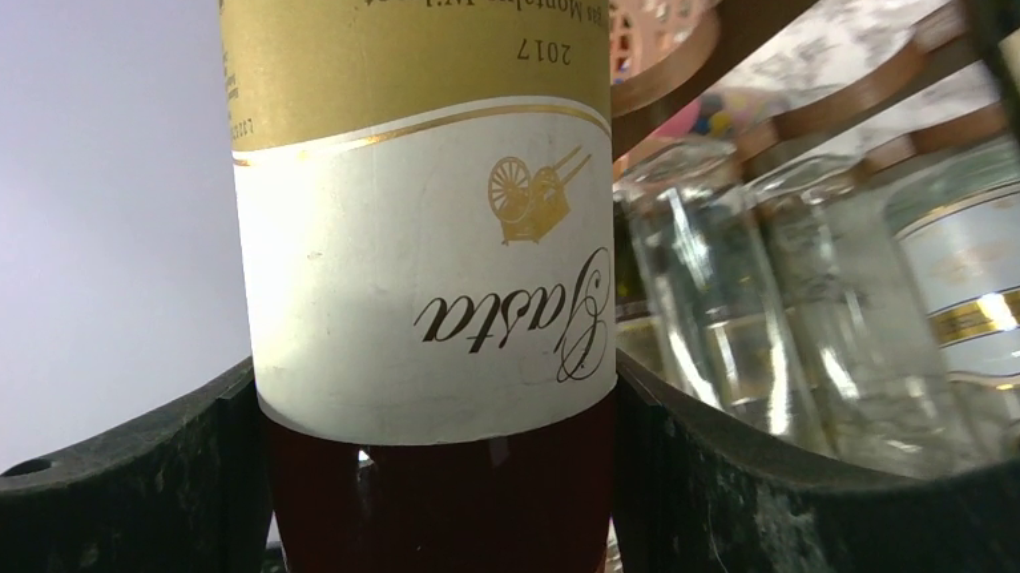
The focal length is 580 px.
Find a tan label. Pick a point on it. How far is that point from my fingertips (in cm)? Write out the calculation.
Where the fingertips would meet: at (446, 352), depth: about 14.9 cm
Tan label: at (371, 39), depth: about 7.8 cm
Forward = object depth - fingertip depth = 7.8 - 14.9 = -7.1 cm
Right of the fingertips: about -0.8 cm
Down from the fingertips: about -5.1 cm
Total distance = sqrt(forward^2 + right^2 + down^2) = sqrt((-7.1)^2 + (-0.8)^2 + (-5.1)^2) = 8.8 cm
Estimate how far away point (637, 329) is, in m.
0.373
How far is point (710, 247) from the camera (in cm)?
33.3
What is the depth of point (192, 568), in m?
0.086
